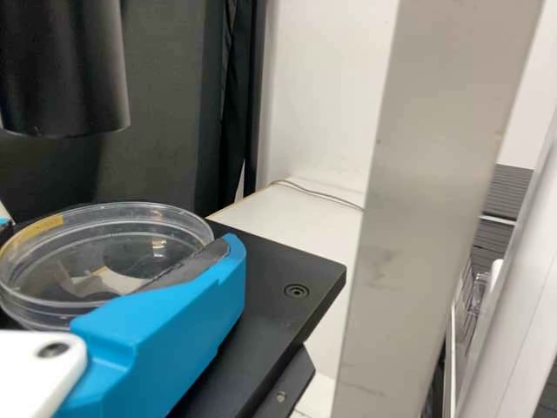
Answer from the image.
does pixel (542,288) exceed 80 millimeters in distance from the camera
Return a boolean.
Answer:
True
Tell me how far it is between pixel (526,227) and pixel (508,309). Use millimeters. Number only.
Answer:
30
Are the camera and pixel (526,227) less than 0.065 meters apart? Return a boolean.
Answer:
False
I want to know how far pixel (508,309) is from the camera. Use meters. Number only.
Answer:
0.140
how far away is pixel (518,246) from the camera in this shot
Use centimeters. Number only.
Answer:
14.0
